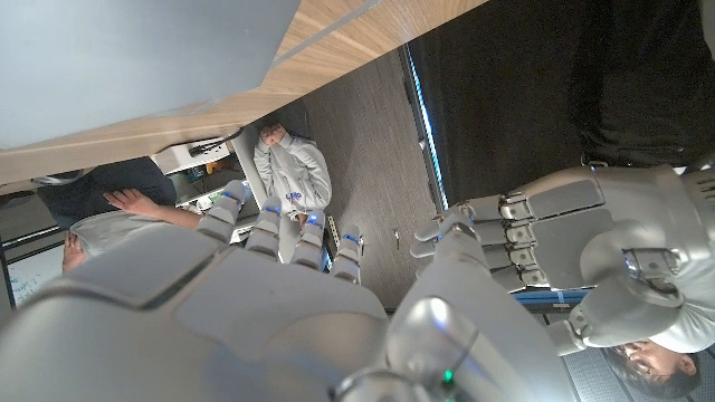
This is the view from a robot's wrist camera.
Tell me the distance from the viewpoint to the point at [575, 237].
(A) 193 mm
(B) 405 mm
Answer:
A
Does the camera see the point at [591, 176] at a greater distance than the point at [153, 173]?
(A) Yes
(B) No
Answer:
B
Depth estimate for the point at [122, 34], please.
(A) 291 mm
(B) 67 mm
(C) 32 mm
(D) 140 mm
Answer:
D
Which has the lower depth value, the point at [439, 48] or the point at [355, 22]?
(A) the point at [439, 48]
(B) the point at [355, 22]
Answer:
B
